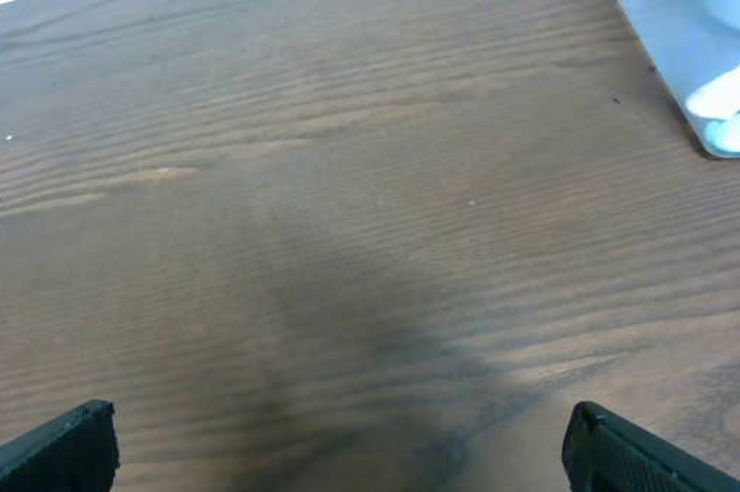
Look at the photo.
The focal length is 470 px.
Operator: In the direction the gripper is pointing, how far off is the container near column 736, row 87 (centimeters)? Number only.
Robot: 19.1
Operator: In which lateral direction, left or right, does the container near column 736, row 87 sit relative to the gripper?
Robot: right
